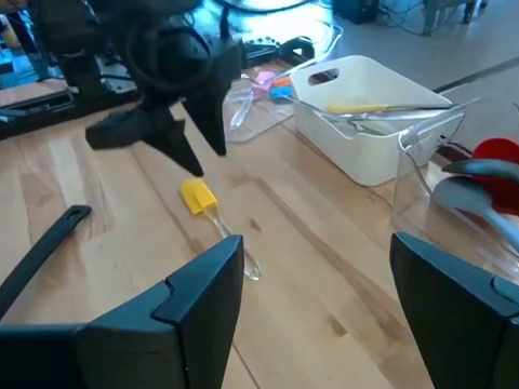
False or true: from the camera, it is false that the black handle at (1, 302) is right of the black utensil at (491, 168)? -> true
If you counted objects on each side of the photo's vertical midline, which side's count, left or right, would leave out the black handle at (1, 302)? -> right
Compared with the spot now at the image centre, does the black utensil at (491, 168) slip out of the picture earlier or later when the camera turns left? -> earlier
